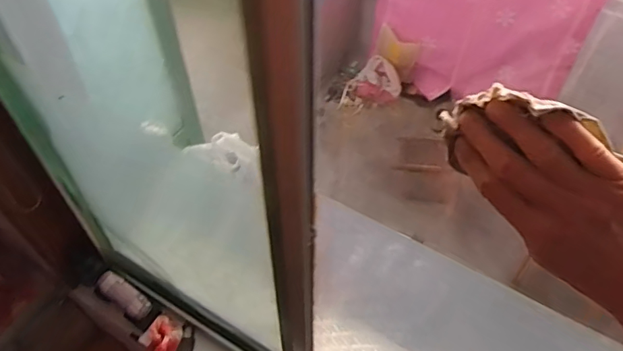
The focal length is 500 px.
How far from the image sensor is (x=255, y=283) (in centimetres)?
103.8

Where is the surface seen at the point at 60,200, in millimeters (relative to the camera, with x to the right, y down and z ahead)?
(-534, 52, 1060)

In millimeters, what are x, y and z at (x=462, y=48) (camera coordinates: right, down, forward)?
(716, -604, 2370)

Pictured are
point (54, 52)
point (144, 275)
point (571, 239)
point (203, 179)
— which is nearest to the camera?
point (571, 239)

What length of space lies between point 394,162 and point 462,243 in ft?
1.571

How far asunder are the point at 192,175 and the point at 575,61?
1.720m

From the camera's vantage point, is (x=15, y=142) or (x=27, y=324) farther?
(x=27, y=324)

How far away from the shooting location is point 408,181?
2.259 m

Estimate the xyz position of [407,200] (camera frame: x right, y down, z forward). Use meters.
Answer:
(0.437, 0.115, 2.267)

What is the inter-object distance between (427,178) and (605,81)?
2.920 ft

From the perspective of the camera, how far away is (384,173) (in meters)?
2.351

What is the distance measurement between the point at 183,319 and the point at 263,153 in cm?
79.5

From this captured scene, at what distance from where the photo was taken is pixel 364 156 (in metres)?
2.408

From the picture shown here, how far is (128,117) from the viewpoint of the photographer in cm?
159.8

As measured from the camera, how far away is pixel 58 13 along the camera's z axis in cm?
128.3

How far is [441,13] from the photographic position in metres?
2.308

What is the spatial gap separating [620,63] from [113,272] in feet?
7.028

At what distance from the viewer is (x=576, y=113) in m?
0.346

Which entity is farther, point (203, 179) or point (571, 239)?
point (203, 179)

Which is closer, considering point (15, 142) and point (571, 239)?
point (571, 239)

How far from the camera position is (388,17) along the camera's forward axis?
2.461m

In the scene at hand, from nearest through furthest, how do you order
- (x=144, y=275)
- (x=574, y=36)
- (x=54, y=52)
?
(x=54, y=52), (x=144, y=275), (x=574, y=36)

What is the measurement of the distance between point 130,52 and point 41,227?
0.638 metres
